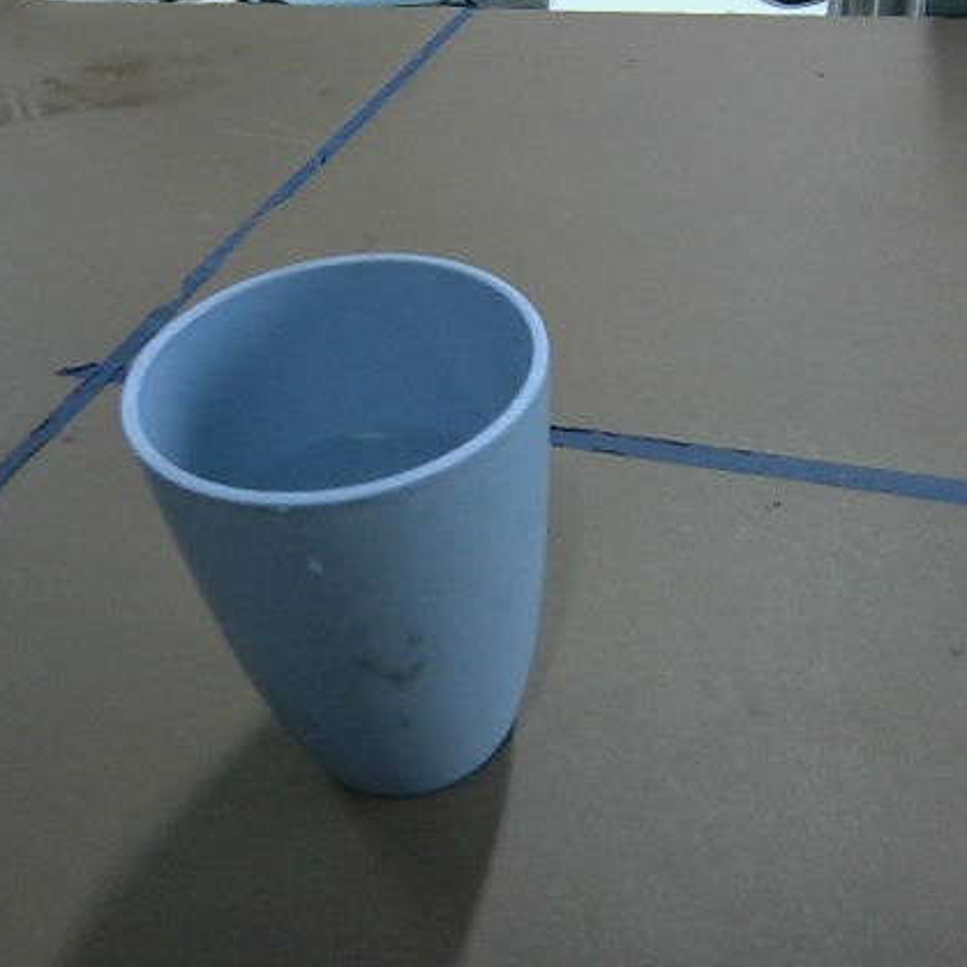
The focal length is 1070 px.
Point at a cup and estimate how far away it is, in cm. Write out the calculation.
Location: (335, 425)
Endpoints: (335, 259), (335, 776)
Apparent size = 776 - 259 = 517 px
Actual size ≈ 11.4 cm
Depth = focal length × actual size / apparent size = 1070 × 11.4 / 517 = 23.6 cm
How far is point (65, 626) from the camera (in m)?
0.29
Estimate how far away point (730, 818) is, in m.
0.23
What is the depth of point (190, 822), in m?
0.24
